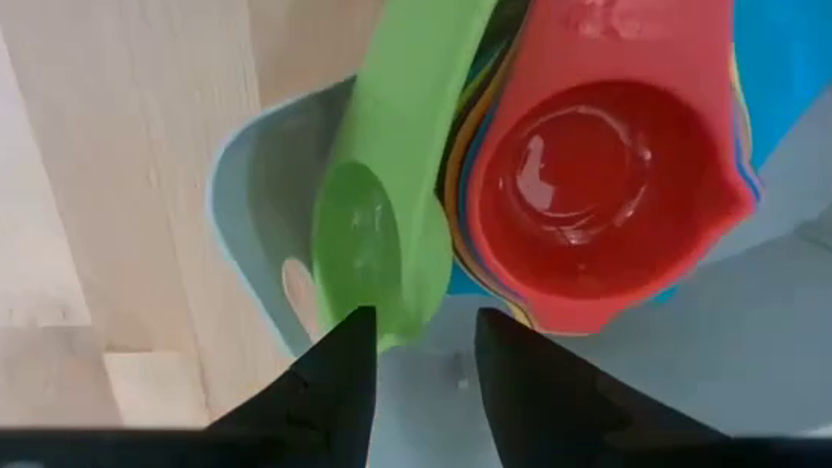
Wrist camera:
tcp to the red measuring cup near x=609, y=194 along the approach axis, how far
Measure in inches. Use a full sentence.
Counting only the direction the gripper points, the red measuring cup near x=609, y=194 is ahead of the jaw tips by 1.3 in.
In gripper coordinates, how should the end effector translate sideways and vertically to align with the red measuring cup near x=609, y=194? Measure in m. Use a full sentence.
Aligning the claw with the red measuring cup near x=609, y=194 in the end effector's frame takes 0.052 m to the right and 0.022 m up.
